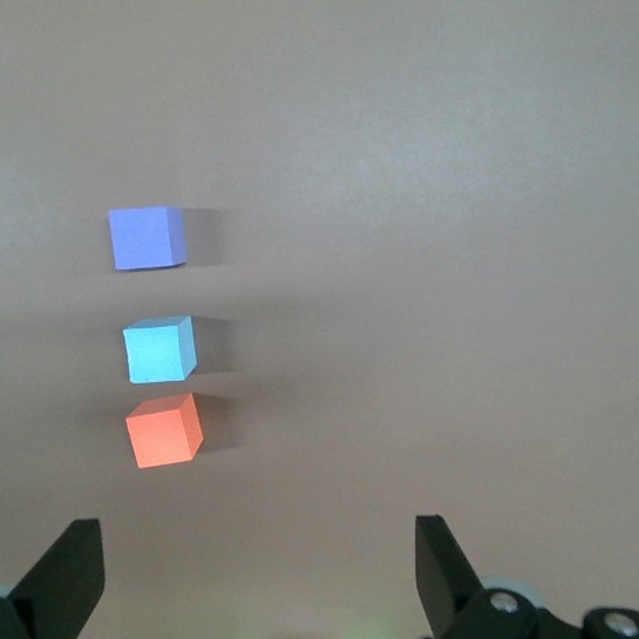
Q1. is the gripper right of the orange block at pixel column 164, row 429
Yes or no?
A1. yes

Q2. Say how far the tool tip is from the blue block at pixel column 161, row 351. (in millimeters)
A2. 419 mm

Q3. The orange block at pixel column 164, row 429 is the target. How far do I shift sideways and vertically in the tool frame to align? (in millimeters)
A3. left: 127 mm, down: 93 mm

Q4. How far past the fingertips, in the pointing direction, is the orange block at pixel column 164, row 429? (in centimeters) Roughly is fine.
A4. 41 cm

